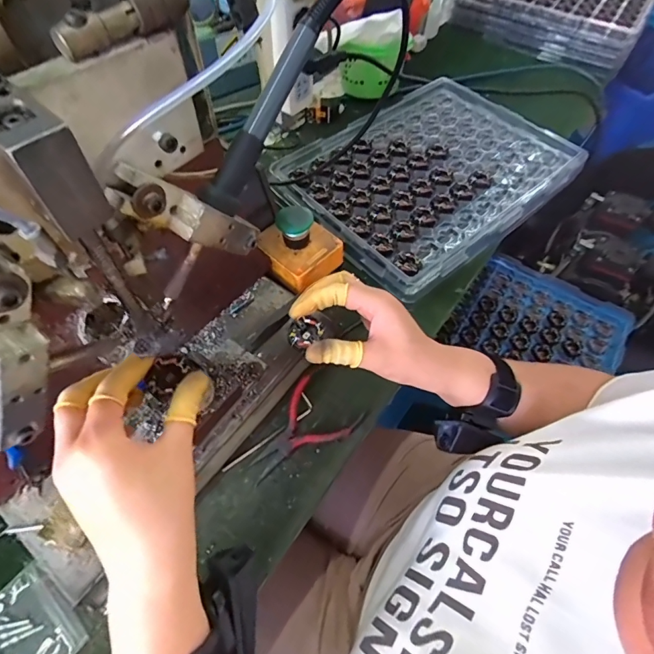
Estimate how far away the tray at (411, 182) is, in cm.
56.8
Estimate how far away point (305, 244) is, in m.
0.408
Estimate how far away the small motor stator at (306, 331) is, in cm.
33.7
